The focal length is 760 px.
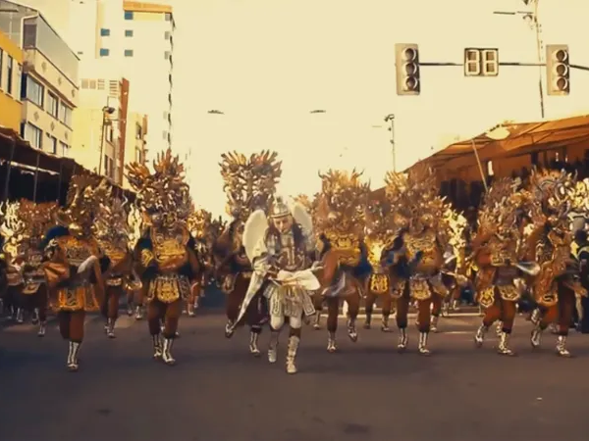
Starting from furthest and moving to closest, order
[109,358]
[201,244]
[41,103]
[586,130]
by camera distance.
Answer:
1. [41,103]
2. [201,244]
3. [586,130]
4. [109,358]

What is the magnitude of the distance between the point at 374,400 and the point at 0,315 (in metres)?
13.3

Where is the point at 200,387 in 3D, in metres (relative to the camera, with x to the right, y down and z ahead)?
(-1.11, 1.98, 9.05)

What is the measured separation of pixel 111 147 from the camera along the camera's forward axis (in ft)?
224

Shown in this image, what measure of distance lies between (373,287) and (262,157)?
3.46 metres

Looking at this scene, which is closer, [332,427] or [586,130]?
[332,427]

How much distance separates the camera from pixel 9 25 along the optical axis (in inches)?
1745

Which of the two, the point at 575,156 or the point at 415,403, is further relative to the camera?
the point at 575,156

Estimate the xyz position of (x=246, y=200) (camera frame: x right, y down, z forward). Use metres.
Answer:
(-0.77, -0.33, 12.42)

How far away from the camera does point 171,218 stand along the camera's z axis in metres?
11.5

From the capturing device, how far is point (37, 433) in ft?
22.3

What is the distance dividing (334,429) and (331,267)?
473cm

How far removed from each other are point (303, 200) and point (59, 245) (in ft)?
33.2

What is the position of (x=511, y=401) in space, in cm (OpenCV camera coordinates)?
(236, 196, 828)

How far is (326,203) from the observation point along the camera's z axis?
13741mm

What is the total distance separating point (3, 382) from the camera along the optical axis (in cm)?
931

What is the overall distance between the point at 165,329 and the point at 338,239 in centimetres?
370

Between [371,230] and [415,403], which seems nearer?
[415,403]

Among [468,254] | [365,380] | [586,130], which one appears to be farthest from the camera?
[586,130]

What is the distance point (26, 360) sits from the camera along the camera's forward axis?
11213 millimetres

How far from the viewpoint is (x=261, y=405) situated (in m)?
8.07

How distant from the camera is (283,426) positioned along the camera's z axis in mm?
7145

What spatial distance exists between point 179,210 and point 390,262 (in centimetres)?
362
